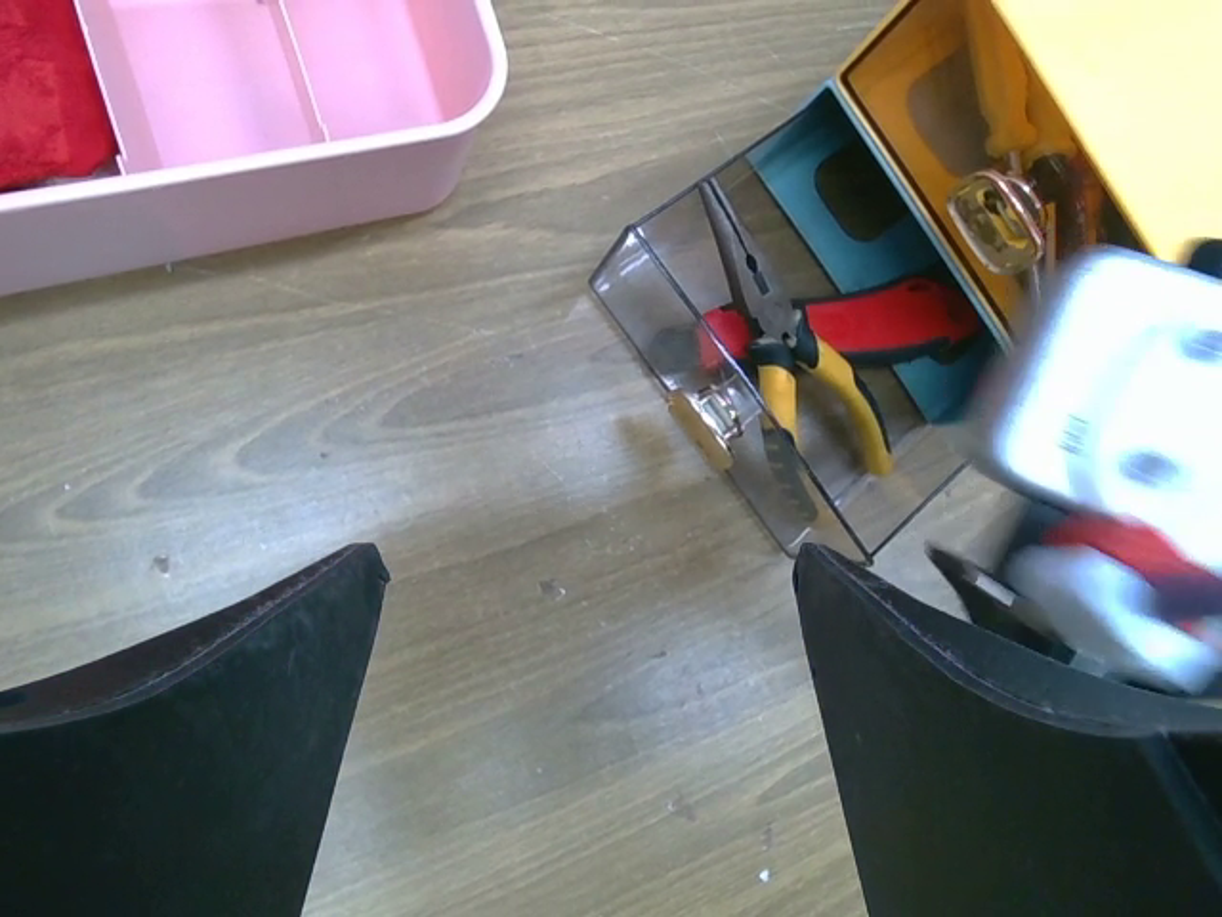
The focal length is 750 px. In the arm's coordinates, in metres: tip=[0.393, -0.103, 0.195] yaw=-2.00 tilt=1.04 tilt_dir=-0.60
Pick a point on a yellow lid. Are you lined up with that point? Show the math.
Yellow lid: pixel (1131, 67)
Going straight down, the gripper lands at: (484, 569)
Gap right in the picture ≈ 0.193 m
Gap up in the picture ≈ 0.163 m
Picture right, in the arm's axes = (cos(yaw), sin(yaw)) = (cos(-2.00), sin(-2.00)) = (-0.416, -0.909)
Picture up, in the arm's axes = (-sin(yaw), cos(yaw)) = (0.909, -0.416)
Move = gap right × picture right + gap up × picture up = 0.193 × (-0.416, -0.909) + 0.163 × (0.909, -0.416) = (0.068, -0.243) m
New position = tip + move = (0.393, -0.103) + (0.068, -0.243) = (0.461, -0.346) m
Length of the move = √(0.068² + (-0.243)²) = 0.252 m
Lined up (within 0.02 m)? 0.252 ≥ 0.02, so no
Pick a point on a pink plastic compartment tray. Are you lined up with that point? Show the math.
Pink plastic compartment tray: pixel (273, 119)
Going straight down, the gripper lands at: (484, 569)
Gap right in the picture ≈ -0.091 m
Gap up in the picture ≈ 0.183 m
Picture right, in the arm's axes = (cos(yaw), sin(yaw)) = (cos(-2.00), sin(-2.00)) = (-0.416, -0.909)
Picture up, in the arm's axes = (-sin(yaw), cos(yaw)) = (0.909, -0.416)
Move = gap right × picture right + gap up × picture up = -0.091 × (-0.416, -0.909) + 0.183 × (0.909, -0.416) = (0.204, 0.007) m
New position = tip + move = (0.393, -0.103) + (0.204, 0.007) = (0.597, -0.096) m
Length of the move = √(0.204² + 0.007²) = 0.204 m
Lined up (within 0.02 m)? 0.204 ≥ 0.02, so no
